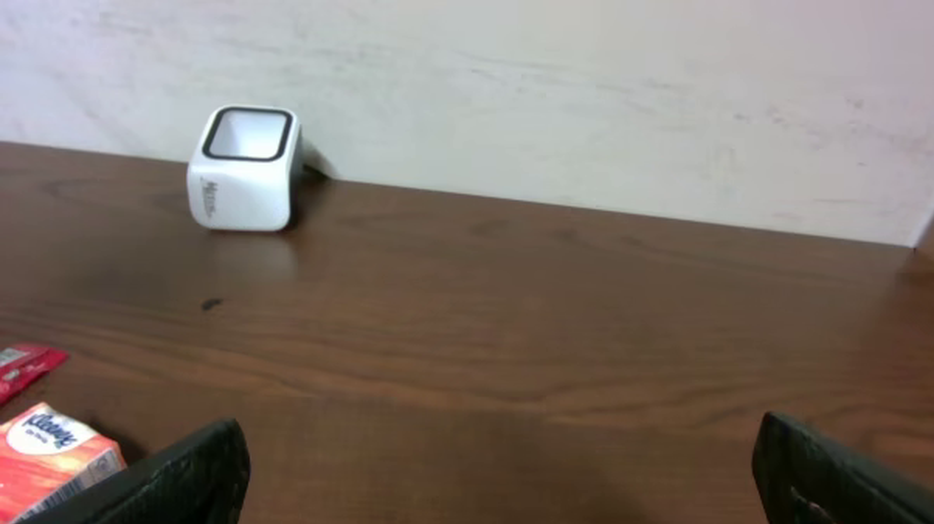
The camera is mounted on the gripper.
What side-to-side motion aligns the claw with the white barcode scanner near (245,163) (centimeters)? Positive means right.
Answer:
-22.4
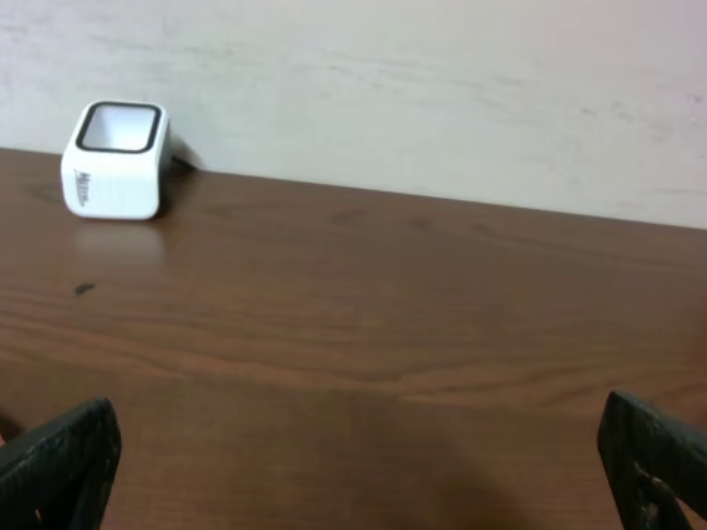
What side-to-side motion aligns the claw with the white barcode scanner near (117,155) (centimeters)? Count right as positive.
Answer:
-22.4
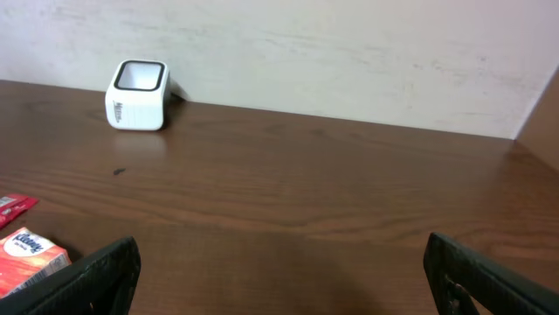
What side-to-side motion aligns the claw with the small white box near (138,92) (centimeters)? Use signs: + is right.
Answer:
-22.4
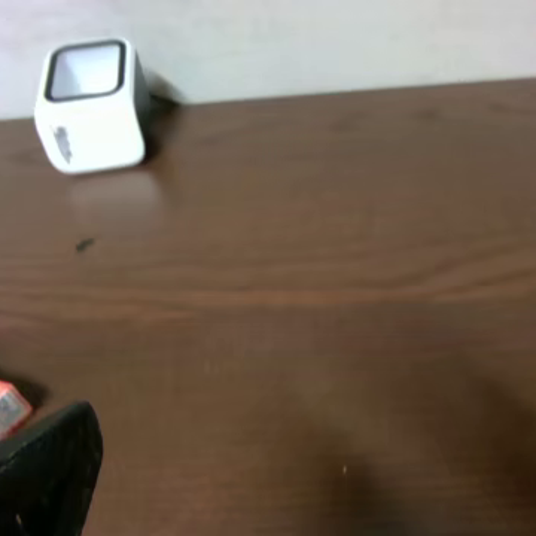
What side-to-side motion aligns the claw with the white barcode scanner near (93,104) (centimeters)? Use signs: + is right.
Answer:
-21.5
